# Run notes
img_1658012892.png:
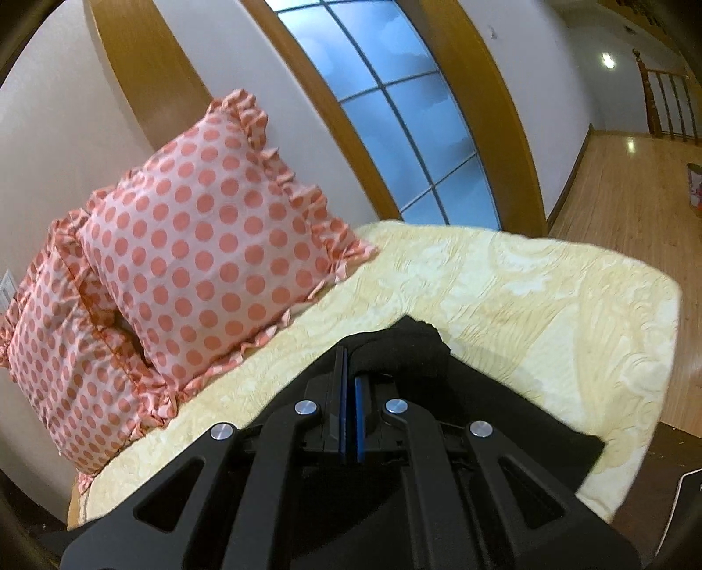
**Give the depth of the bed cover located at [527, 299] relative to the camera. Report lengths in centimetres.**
20.5 cm

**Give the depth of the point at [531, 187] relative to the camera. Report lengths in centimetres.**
110.3 cm

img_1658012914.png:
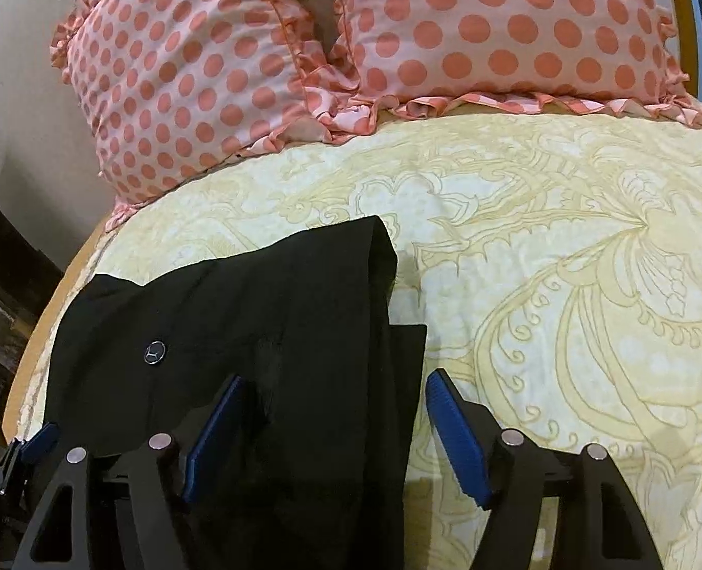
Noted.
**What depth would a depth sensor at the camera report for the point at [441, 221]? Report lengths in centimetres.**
17.1 cm

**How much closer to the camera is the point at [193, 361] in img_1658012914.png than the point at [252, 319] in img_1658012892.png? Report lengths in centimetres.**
25.5 cm

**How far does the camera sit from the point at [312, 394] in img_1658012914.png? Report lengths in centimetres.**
10.0 cm

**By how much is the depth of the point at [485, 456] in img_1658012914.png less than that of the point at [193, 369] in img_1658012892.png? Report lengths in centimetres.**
30.2 cm

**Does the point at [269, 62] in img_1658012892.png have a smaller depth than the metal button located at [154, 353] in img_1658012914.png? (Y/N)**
N

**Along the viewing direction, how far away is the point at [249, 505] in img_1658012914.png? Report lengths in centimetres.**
8.4 cm

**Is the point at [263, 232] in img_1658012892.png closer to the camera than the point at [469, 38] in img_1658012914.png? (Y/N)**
N

